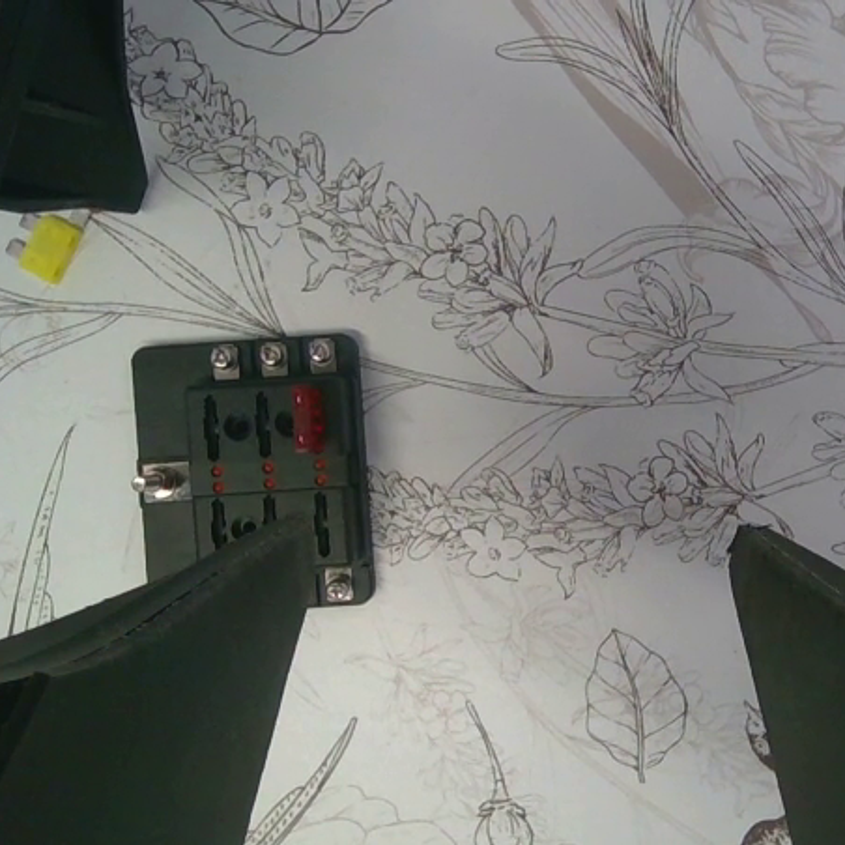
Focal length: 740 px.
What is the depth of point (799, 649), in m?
0.115
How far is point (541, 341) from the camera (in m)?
0.236
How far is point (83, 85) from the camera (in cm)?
18.1
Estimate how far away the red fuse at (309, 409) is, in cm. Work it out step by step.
Actual span: about 1.9 cm
Edge pixels: (308, 385), (311, 452)
Apparent span = sqrt((311 - 308)^2 + (452 - 385)^2) = 67 px
Depth = focal length * actual span / apparent span = 740 * 1.9 / 67 = 21.0 cm
